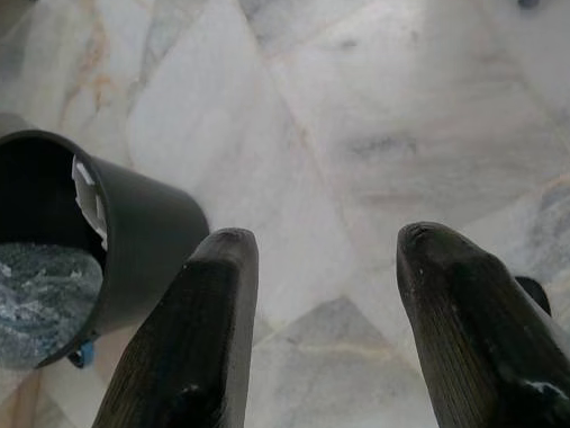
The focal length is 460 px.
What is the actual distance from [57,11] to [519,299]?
1087mm

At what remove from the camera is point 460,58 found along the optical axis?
0.655 metres

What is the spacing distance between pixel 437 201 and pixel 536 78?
0.693 ft

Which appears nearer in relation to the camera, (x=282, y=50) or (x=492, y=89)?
(x=492, y=89)

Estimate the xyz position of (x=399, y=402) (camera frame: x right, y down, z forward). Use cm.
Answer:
(16.2, 26.6, 65.1)

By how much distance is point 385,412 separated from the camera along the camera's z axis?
658 mm

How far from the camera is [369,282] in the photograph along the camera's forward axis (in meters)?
0.677

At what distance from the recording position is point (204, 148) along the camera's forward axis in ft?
2.599

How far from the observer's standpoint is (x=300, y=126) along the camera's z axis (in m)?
0.732

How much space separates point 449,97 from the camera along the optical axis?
65.7 centimetres

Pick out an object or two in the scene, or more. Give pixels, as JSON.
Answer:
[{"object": "black rubbish bin", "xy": [143, 231]}]

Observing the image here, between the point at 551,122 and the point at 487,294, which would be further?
the point at 551,122

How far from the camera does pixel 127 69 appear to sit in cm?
86.3

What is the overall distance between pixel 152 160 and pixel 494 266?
0.810 meters

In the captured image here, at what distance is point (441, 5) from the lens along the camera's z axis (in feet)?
2.195

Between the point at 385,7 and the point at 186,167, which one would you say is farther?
the point at 186,167

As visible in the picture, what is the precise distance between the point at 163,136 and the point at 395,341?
517 millimetres

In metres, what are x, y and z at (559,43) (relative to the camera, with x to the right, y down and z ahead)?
(0.370, -0.230, 0.612)
